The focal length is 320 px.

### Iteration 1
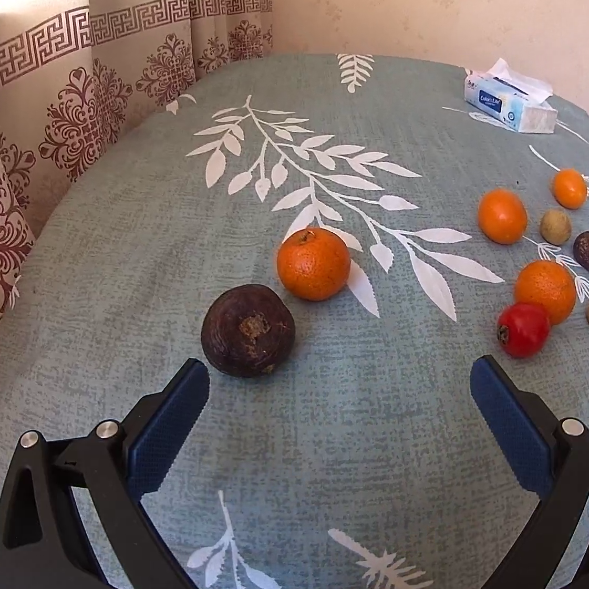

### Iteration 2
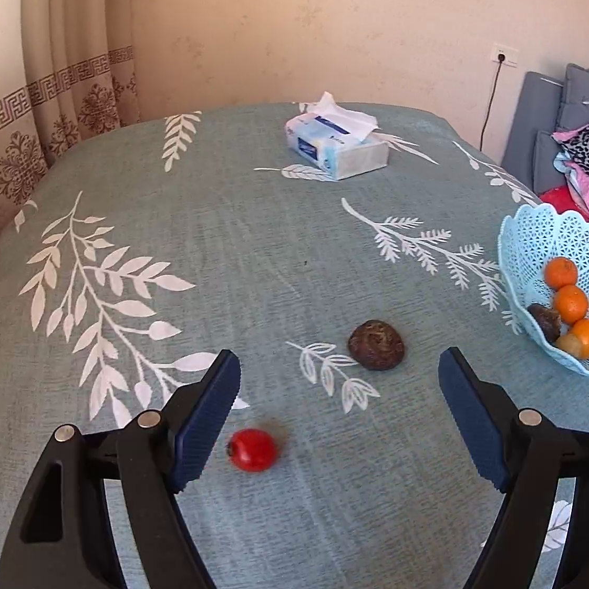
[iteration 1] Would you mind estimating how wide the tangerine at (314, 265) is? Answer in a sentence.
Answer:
To fit around the tangerine at (314, 265), the fingers should spread 0.038 meters.
